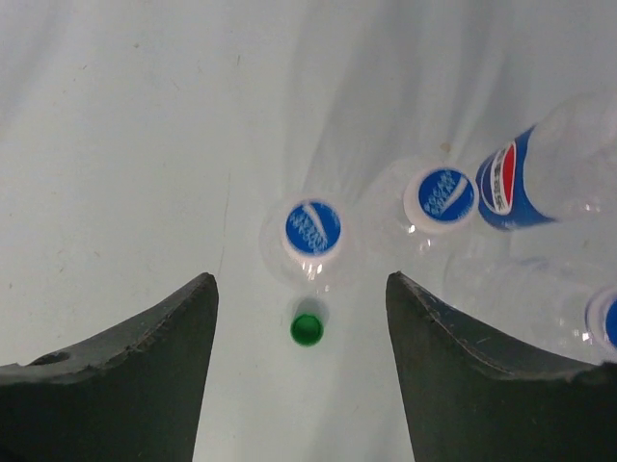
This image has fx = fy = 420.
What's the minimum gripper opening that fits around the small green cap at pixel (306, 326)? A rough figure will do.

about 3 centimetres

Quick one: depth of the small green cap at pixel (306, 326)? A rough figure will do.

about 38 centimetres

